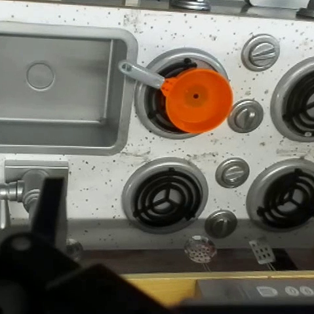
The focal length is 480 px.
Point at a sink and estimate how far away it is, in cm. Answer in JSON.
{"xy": [39, 148], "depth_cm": 67.8}
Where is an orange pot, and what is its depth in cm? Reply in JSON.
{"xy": [198, 100], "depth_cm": 64.3}
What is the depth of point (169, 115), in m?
0.64
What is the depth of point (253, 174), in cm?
73.9
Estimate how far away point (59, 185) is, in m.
0.15
